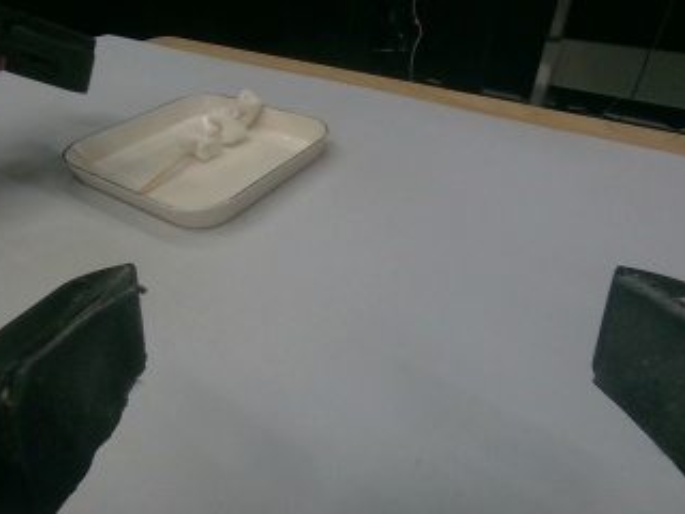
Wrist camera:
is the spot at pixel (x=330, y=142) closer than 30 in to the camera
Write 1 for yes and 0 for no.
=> 1
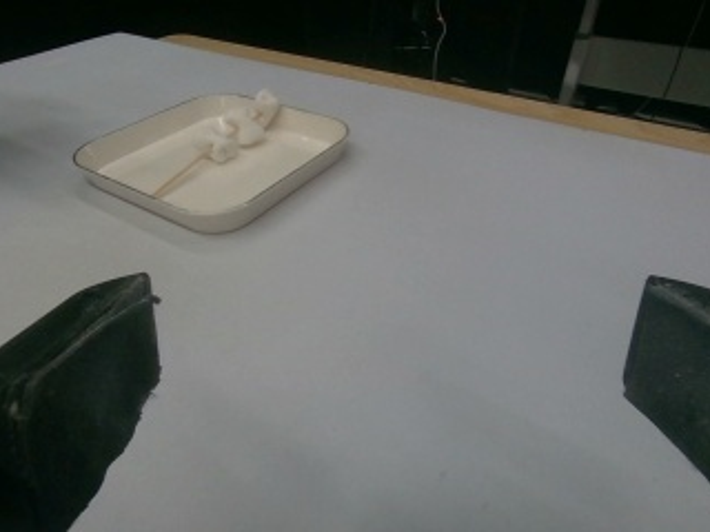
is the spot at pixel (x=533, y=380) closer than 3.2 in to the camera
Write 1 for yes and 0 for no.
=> 0
